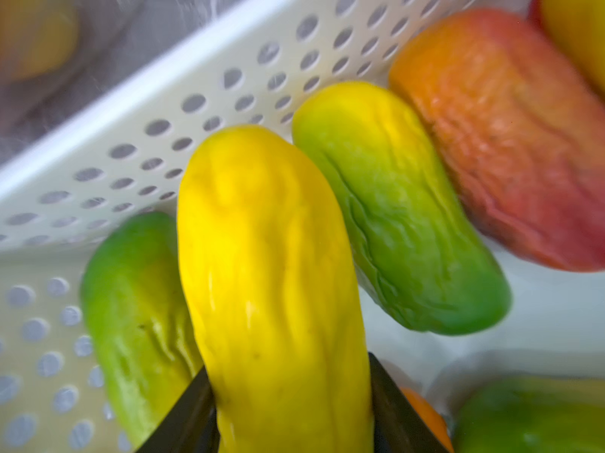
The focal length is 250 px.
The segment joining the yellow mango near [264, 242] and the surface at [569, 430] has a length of 13.5 cm.
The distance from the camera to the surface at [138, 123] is 7.9 cm.
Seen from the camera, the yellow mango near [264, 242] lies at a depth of 6.3 cm.
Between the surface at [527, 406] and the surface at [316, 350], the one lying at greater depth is the surface at [527, 406].
